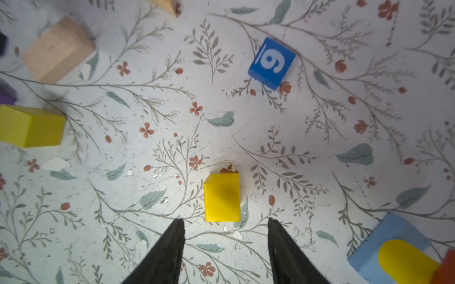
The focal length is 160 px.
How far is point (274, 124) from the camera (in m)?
0.153
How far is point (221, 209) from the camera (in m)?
0.129
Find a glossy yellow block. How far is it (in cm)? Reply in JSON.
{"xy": [221, 196], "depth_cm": 12.9}
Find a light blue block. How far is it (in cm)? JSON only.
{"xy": [384, 241], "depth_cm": 13.8}
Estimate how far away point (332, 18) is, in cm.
14.6
